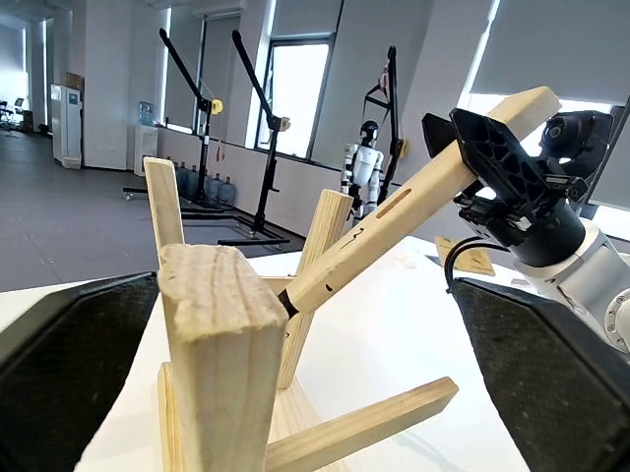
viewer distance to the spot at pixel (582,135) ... 19 centimeters
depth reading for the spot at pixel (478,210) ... 20 centimeters
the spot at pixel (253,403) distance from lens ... 8 centimeters
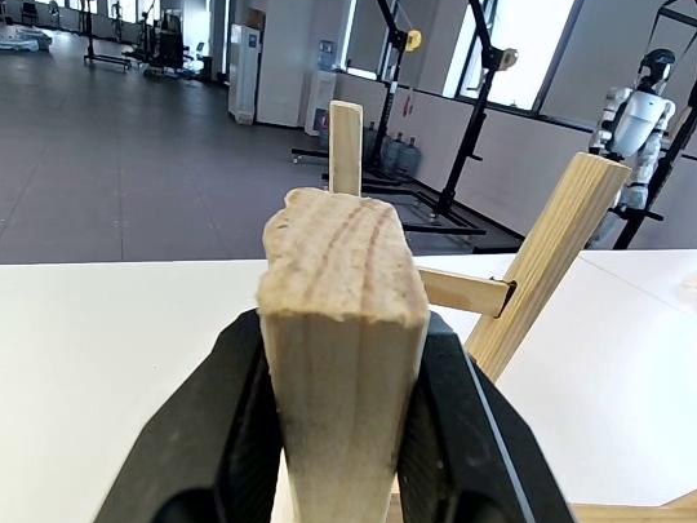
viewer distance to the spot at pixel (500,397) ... 7 centimeters
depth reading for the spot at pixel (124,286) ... 41 centimeters
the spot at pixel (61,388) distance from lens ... 28 centimeters
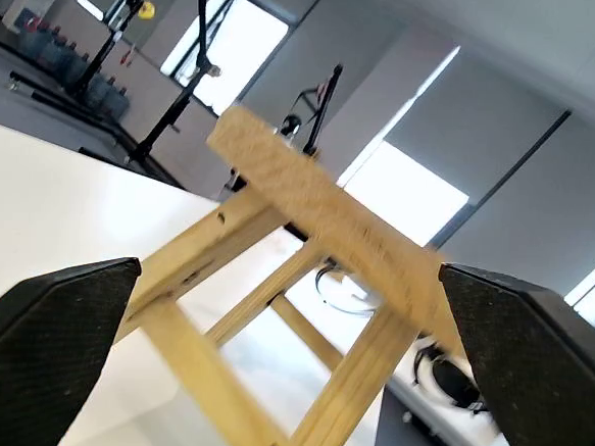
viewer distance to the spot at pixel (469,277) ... 8 centimeters
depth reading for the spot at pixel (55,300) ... 6 centimeters
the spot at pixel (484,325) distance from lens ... 8 centimeters
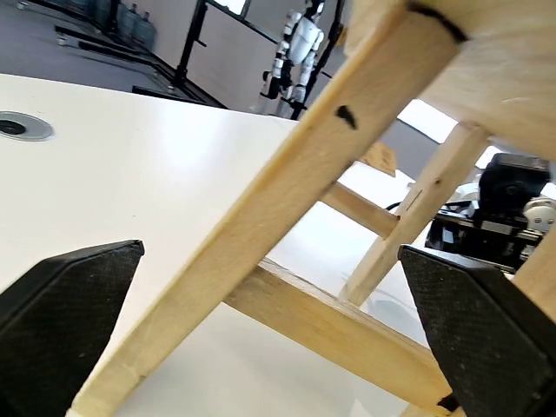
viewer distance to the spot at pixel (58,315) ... 6 centimeters
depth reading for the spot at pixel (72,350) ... 7 centimeters
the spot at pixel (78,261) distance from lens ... 7 centimeters
